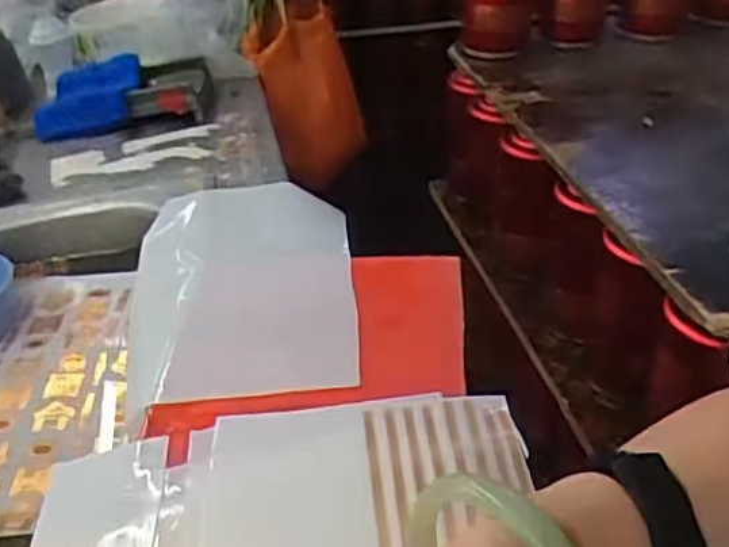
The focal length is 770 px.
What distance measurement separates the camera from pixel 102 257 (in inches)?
31.15

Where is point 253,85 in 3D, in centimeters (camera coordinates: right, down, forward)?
(-14.9, -25.2, 102.2)

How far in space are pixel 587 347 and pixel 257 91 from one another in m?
0.535

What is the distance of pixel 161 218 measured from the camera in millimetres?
768

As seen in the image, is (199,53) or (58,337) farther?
(199,53)

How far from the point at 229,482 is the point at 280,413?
6.7 cm

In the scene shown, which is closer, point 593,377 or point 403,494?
point 403,494

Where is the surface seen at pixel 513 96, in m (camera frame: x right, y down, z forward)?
(0.165, -0.196, 0.858)

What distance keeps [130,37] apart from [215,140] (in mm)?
237

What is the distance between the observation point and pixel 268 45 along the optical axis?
3.443 ft

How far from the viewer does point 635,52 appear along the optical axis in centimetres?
93.3

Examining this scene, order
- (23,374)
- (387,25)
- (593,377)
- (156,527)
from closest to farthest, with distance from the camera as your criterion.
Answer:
(156,527) < (23,374) < (593,377) < (387,25)

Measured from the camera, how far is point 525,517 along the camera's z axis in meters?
0.246

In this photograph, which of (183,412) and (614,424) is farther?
(614,424)

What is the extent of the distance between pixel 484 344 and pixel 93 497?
63.1cm

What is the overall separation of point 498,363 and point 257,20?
56.3cm

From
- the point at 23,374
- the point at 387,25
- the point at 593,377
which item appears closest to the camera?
the point at 23,374

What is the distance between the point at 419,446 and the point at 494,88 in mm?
523

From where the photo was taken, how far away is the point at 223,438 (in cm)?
48.7

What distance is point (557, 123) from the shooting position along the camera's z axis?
30.91 inches

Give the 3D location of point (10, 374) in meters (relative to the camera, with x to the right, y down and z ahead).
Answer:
(-0.320, 0.091, 0.677)

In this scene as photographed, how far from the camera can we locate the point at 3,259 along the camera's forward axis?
0.724m

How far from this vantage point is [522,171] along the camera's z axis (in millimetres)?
851
